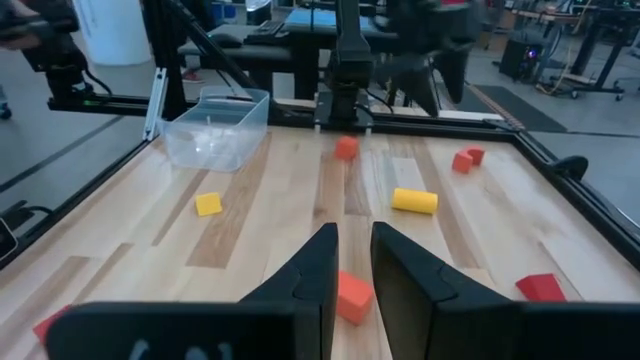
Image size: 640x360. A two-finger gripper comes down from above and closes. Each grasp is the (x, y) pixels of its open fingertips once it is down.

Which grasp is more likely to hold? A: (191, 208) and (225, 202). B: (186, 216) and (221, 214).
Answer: A

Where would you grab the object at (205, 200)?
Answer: [[181, 205], [235, 204]]

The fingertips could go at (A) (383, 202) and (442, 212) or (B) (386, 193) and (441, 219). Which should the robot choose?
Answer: A

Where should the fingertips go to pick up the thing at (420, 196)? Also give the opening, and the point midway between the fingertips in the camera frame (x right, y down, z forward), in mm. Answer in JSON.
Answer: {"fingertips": [[383, 202], [442, 209]], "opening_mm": 85, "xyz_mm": [128, 34, 468]}

